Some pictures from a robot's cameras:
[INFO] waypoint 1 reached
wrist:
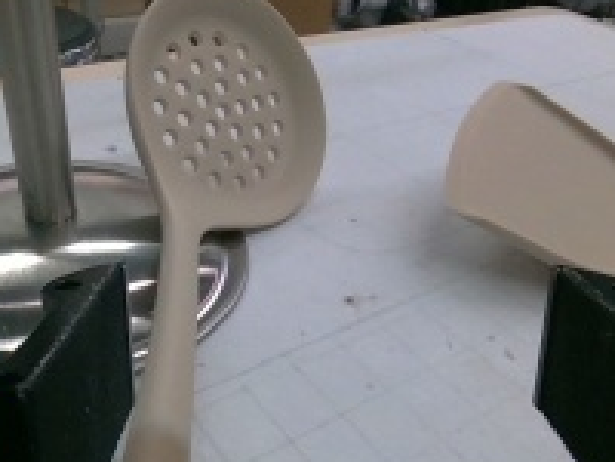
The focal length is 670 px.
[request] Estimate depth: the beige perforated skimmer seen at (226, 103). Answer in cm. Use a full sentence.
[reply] The camera is separated from the beige perforated skimmer seen at (226, 103) by 28.9 centimeters.
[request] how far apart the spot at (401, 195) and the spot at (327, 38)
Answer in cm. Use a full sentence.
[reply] The straight-line distance between the spot at (401, 195) and the spot at (327, 38) is 23.6 centimeters.
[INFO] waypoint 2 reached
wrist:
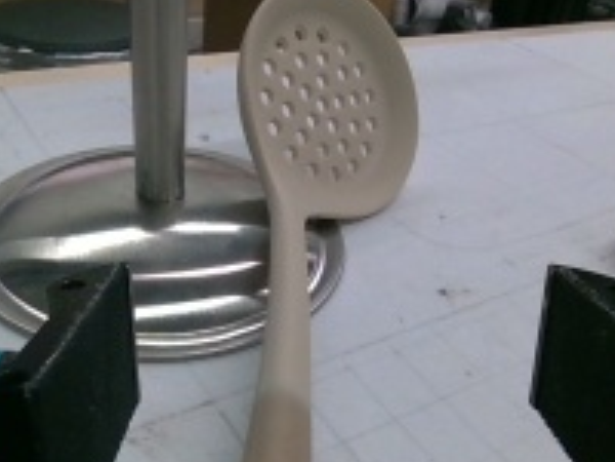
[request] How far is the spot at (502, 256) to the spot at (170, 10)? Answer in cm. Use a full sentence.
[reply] The distance separating the spot at (502, 256) and the spot at (170, 10) is roughly 16.6 centimeters.
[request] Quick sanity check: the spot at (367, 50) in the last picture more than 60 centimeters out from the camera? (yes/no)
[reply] no
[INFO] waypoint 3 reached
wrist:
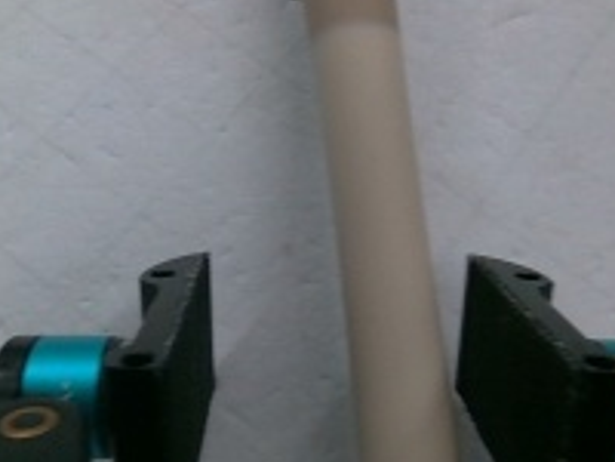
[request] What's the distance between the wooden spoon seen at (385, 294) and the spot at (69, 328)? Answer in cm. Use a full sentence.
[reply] A string stretched from the wooden spoon seen at (385, 294) to the spot at (69, 328) would measure 5.2 centimeters.
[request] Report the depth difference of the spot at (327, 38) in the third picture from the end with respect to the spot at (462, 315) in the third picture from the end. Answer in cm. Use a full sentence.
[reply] Subtracting the depth of the spot at (462, 315) in the third picture from the end from that of the spot at (327, 38) in the third picture from the end gives 26.9 centimeters.
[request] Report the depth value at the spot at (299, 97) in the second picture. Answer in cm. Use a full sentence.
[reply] Measured from the camera, the spot at (299, 97) in the second picture is 29.0 centimeters away.
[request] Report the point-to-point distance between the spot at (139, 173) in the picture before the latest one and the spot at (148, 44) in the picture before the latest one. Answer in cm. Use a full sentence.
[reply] The distance of the spot at (139, 173) in the picture before the latest one from the spot at (148, 44) in the picture before the latest one is about 5.0 centimeters.
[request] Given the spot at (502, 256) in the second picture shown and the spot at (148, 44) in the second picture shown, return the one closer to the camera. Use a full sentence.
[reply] When the spot at (502, 256) in the second picture shown and the spot at (148, 44) in the second picture shown are compared by distance to the camera, the closer is the spot at (148, 44) in the second picture shown.
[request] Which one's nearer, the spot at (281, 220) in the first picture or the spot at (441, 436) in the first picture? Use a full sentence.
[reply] The spot at (281, 220) in the first picture and the spot at (441, 436) in the first picture differ in depth, and the closer of them is the spot at (441, 436) in the first picture.
